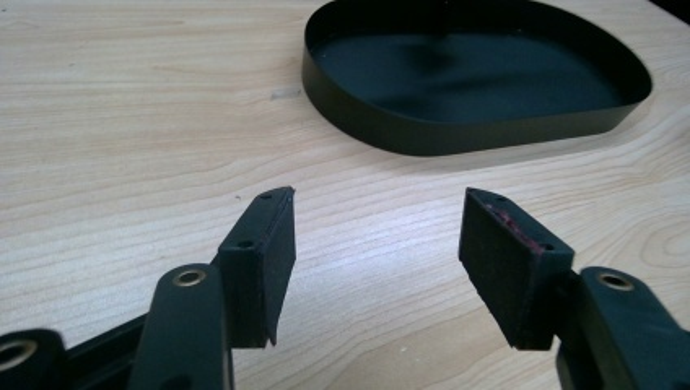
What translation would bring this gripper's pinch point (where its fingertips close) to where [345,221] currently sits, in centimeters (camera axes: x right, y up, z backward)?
(-0.9, -0.7, -7.7)

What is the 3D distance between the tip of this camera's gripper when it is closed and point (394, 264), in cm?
7.4

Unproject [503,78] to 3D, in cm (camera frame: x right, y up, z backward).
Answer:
(13.6, 10.0, -30.1)

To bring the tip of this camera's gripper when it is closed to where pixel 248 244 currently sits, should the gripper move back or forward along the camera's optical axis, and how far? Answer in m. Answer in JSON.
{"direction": "back", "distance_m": 0.039}

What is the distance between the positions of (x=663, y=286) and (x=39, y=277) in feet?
1.04

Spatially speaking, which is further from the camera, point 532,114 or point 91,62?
point 532,114

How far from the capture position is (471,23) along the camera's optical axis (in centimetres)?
34.1

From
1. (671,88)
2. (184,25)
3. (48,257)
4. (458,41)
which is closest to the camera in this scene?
(48,257)

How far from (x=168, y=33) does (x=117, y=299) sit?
0.20 meters

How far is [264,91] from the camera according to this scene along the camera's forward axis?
0.792 feet

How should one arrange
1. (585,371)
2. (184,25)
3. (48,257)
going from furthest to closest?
1. (184,25)
2. (48,257)
3. (585,371)

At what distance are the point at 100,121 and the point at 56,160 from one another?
33 millimetres

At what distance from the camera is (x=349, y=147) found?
22.5 centimetres

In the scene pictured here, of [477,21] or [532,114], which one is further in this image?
[477,21]

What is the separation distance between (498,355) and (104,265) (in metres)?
0.18

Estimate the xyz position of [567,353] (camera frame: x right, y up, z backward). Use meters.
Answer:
(0.043, -0.031, -0.069)

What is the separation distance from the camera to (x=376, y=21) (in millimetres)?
304

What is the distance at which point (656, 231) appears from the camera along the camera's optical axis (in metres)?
0.23

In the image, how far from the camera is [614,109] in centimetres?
25.3

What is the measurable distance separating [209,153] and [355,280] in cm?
10.9

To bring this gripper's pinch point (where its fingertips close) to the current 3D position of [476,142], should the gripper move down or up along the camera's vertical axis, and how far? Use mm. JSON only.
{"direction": "up", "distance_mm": 42}

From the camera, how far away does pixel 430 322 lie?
0.542ft

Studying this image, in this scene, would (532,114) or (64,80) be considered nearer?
(64,80)

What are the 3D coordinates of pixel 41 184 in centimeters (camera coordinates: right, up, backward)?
(-14.9, 0.5, -17.2)

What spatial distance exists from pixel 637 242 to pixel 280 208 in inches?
9.38

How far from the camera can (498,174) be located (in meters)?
0.23

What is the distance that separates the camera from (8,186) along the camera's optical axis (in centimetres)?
16.8
